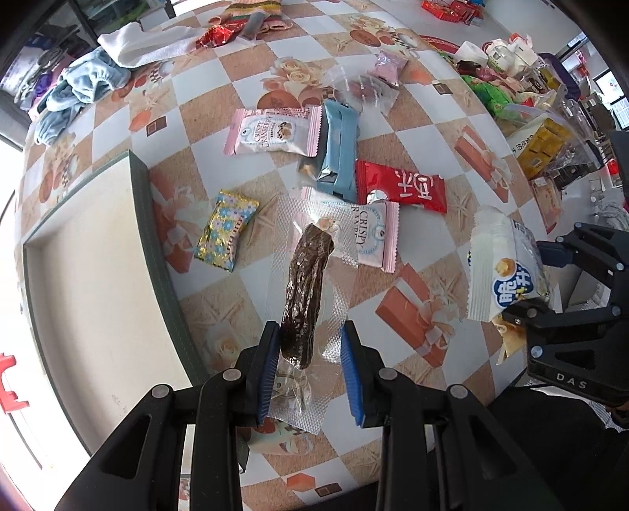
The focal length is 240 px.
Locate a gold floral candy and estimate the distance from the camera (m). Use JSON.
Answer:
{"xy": [226, 230], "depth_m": 0.174}

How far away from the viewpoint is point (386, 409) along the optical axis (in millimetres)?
64

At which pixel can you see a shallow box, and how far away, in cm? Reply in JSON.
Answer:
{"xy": [149, 220], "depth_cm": 16.5}

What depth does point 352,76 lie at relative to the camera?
18.3 cm

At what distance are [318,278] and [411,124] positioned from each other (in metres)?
0.21

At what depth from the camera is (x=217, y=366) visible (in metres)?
0.18

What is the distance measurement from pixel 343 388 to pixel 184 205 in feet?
0.68

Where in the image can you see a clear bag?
(543, 141)

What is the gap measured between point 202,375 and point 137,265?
0.358 ft

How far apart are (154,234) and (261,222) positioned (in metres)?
0.09

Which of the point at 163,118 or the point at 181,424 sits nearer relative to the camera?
the point at 181,424

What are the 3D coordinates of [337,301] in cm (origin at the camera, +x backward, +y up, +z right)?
(-12.9, -1.8, 1.5)

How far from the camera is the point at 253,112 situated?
0.18 m

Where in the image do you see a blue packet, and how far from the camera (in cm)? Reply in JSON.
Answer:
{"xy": [338, 149], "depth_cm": 17.9}

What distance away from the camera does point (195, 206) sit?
18.4 cm

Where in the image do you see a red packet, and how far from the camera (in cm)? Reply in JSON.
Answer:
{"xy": [401, 186], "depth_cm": 18.5}

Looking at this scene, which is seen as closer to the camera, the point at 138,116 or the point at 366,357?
the point at 366,357

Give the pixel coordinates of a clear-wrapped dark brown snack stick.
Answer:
[305,291]

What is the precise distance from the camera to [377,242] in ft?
0.58

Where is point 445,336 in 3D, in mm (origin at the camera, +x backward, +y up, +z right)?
(-195, -64, 129)

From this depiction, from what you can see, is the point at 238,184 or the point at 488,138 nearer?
the point at 238,184

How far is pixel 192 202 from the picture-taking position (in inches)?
7.24

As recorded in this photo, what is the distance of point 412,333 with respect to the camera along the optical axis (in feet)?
0.63
